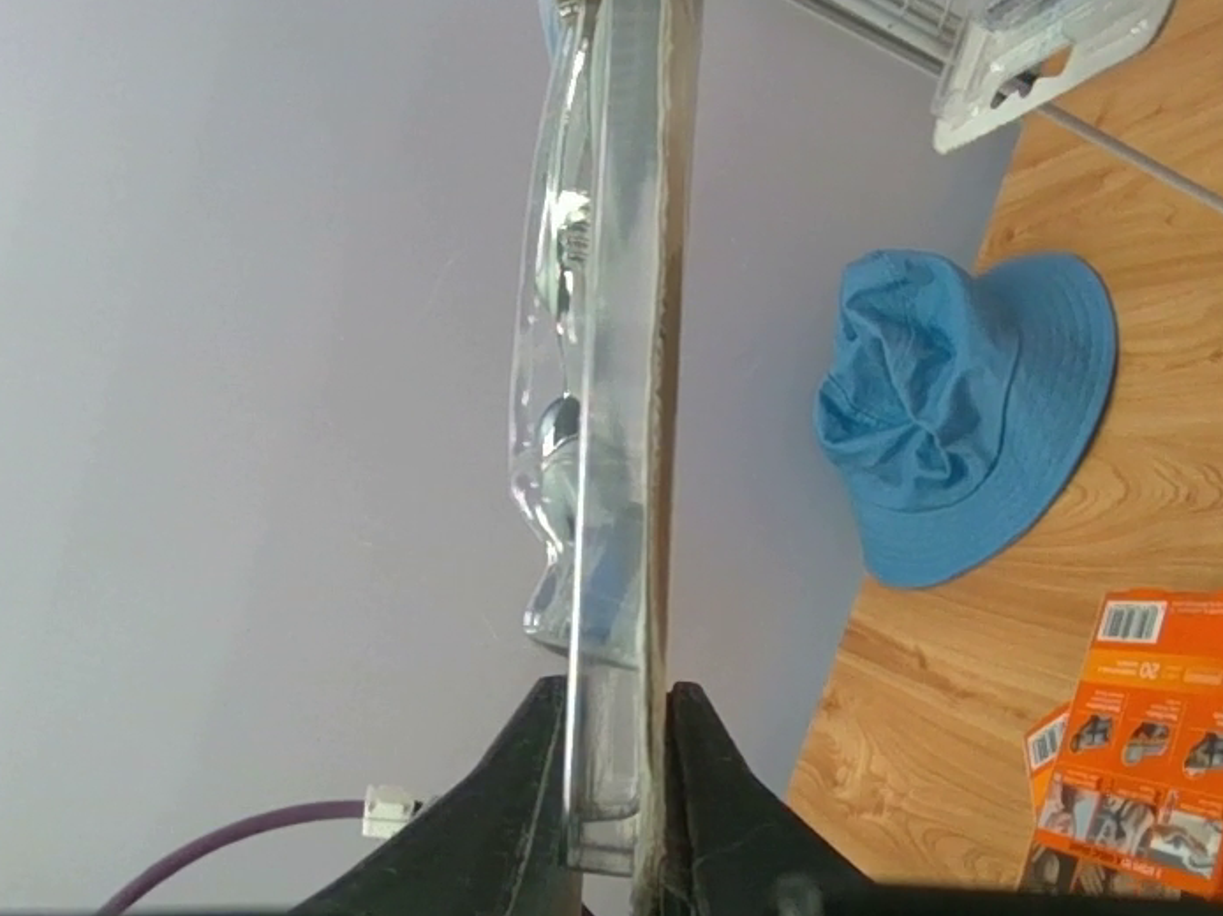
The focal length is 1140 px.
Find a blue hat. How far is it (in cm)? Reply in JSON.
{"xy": [966, 390], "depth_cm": 65.6}
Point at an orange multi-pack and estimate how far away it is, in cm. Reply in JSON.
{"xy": [1169, 790], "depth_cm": 43.0}
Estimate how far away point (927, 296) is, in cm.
67.7
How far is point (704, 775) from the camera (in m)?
0.106
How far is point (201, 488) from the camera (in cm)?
76.8
